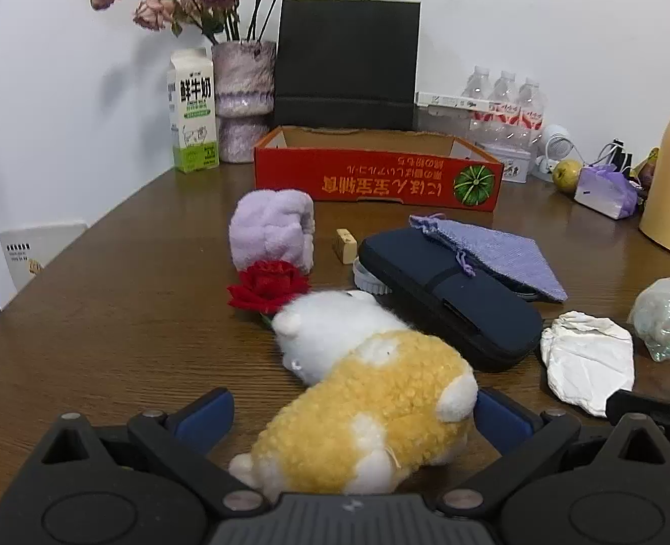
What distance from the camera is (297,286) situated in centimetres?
25.4

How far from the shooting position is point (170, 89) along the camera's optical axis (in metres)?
0.585

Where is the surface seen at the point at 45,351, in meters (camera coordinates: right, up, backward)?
(-0.220, -0.055, -0.217)

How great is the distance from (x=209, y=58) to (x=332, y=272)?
538 millimetres

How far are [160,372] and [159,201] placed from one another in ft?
1.209

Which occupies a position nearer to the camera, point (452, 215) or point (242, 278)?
point (242, 278)

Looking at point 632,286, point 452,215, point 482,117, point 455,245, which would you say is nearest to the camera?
point 455,245

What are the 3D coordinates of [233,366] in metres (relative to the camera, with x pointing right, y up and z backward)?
(-0.063, -0.057, -0.220)

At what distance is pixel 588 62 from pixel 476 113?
35.8cm

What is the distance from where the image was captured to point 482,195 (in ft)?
1.558

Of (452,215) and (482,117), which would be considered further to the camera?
(482,117)

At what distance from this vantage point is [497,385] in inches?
8.09

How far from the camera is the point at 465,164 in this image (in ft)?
1.486

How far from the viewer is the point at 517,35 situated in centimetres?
63.7

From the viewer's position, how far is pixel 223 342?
0.238 m

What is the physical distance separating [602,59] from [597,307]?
76.8 centimetres

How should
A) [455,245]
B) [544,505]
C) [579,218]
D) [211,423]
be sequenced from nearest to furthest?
1. [544,505]
2. [211,423]
3. [455,245]
4. [579,218]

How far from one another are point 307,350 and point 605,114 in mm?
962

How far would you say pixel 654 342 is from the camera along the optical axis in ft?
0.691

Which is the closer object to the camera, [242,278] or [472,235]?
[242,278]

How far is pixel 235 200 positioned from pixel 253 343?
0.998 feet

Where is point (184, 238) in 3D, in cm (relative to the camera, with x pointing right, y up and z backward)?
(-16.2, 3.8, -38.2)

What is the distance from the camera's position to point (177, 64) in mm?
551
